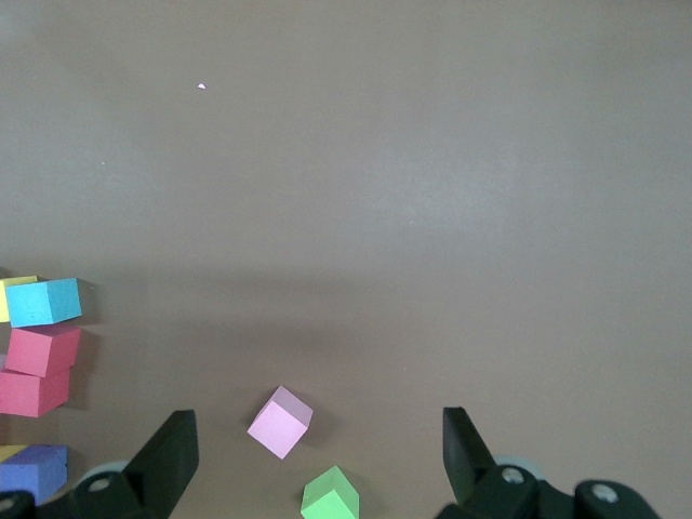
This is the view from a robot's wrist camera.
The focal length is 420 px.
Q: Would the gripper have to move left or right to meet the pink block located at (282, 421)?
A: Left.
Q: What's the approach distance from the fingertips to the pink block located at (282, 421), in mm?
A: Approx. 385 millimetres.
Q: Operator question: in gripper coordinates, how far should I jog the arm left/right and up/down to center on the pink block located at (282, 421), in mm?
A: Left by 76 millimetres, down by 204 millimetres.
